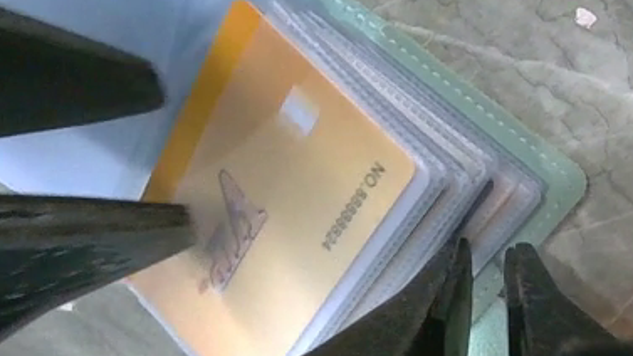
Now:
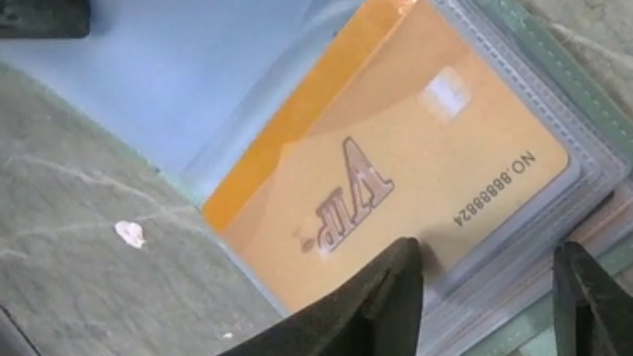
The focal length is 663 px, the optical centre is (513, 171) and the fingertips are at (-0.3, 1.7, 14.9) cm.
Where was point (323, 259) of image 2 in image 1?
[217, 298]
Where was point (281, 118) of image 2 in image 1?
[165, 159]
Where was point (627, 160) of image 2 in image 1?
[497, 152]
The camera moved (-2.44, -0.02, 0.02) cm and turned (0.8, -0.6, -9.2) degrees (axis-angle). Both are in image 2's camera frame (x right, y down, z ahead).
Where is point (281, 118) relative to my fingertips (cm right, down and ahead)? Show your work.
Same point in image 1: (165, 159)
Lens distortion: small
Corrected for the turn = (165, 159) rotated by (-0.8, 0.6, 9.2) degrees = (180, 114)
Shift in x = 180 - 281 = -101 px
Pixels from centre = 180 - 513 = -333 px
Depth = (focal length * move right - pixels from centre * move ahead) / shift = (663 * (-2.44) - (-333) * 0.02) / (-101) = (-1617.72 - (-6.66)) / (-101) = -1611.06 / (-101) = 16.0 cm
Right of the camera = (x - centre x) * depth / focal length = (281 - 513) * 16.0 / 663 = -5.6 cm
Down from the camera = (y - centre y) * depth / focal length = (118 - 171) * 16.0 / 663 = -1.3 cm
From the fingertips = (right, down, depth) - fingertips = (-5.6, -1.3, 16.0) - (-0.3, 1.7, 14.9) = (-5.3, -3.0, 1.1) cm
Between the fingers? no
